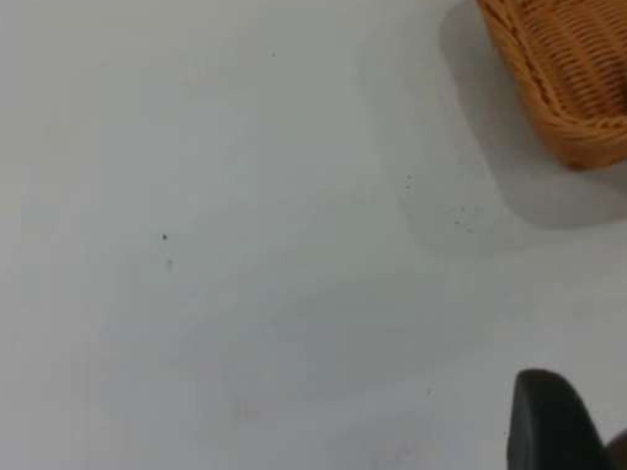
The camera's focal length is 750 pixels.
### Give the depth of point [116, 105] relative to the camera. I need it in inches. Leave out the unit.
22.6

### How far apart are point [249, 405] and point [485, 239] in real space, point to point in inches? Leave out the unit.
7.0

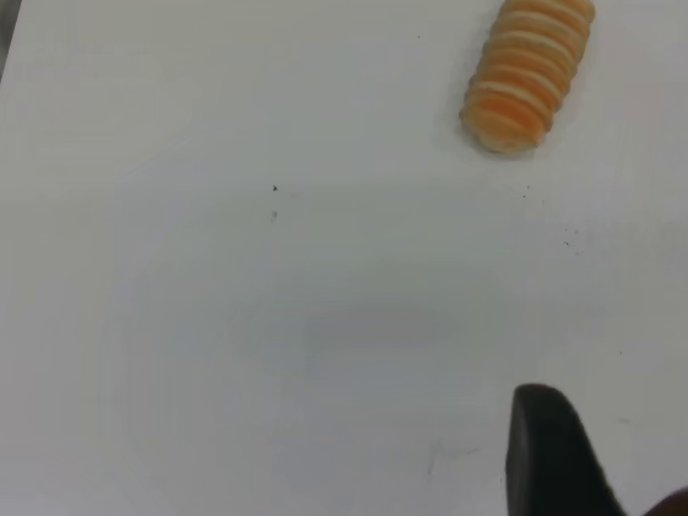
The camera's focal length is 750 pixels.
### Give the depth of point [153, 450] relative to the camera. I need it in inches. Leave out the unit.
17.1

### How far apart are point [443, 474] and point [162, 93] in real space, point to point in inches? Leave out the unit.
13.3

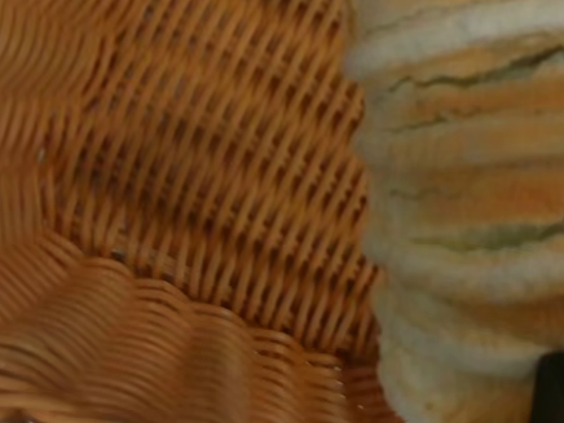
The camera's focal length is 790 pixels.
### Give the depth of point [216, 119] relative to the camera. I need it in inches. Leave out the unit.
10.0

### How far apart are point [30, 291] and point [326, 60] in real space, point to point in inches? Leave out the unit.
4.6

